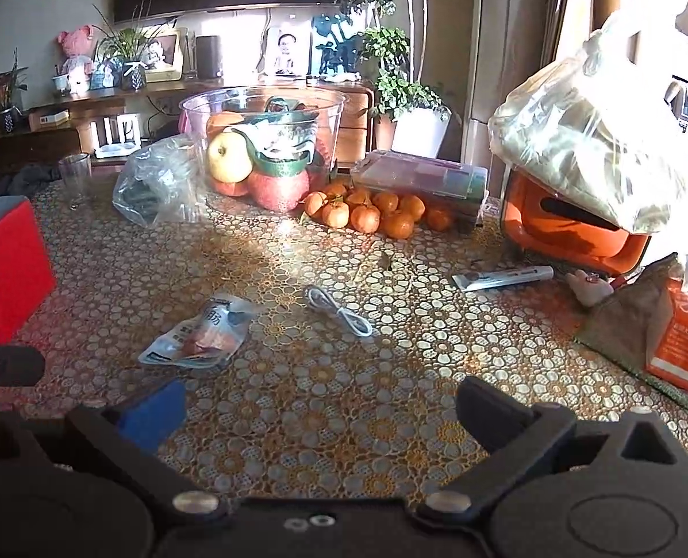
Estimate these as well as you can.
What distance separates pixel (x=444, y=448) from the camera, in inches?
10.8
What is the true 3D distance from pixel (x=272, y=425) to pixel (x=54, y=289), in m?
0.307
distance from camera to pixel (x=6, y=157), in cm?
172.1
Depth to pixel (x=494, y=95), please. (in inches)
57.2
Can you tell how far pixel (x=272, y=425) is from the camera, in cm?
28.5
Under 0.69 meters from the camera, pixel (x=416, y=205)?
Yes
